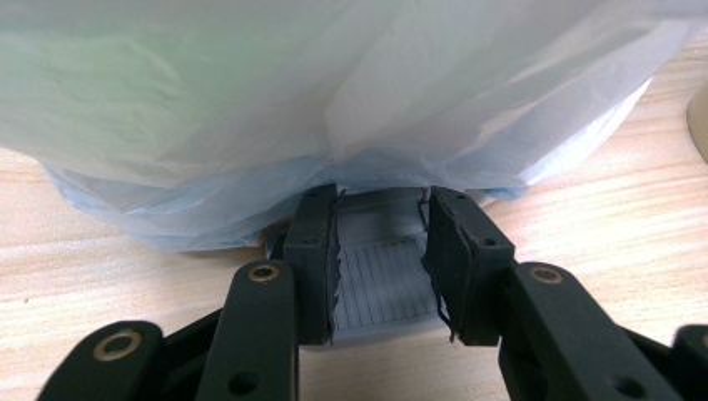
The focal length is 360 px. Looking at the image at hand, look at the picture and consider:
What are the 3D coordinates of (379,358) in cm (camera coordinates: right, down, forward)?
(0.8, 4.4, 10.1)

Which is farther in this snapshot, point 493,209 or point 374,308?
point 493,209

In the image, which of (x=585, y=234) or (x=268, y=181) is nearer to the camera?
(x=268, y=181)

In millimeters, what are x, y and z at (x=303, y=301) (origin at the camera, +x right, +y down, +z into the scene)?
(-10, 21, 74)

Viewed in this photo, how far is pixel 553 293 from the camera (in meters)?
0.061

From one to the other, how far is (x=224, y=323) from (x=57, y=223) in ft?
0.384

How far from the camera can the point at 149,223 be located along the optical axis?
80mm

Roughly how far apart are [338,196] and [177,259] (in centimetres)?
6.5

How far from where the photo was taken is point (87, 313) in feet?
0.368

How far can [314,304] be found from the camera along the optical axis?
7.4 cm

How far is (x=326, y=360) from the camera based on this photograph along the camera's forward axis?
9.7 centimetres

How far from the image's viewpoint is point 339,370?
10.2 cm

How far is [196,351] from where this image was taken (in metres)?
0.062

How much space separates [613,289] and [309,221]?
11.1 cm

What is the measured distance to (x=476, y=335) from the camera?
0.251 feet

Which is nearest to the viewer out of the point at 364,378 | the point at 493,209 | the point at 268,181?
the point at 268,181

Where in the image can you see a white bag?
(334,92)

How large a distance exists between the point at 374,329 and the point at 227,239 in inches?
1.82

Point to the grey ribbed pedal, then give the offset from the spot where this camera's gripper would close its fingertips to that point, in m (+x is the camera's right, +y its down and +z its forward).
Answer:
[379,279], offset (-0.003, 0.016, -0.011)
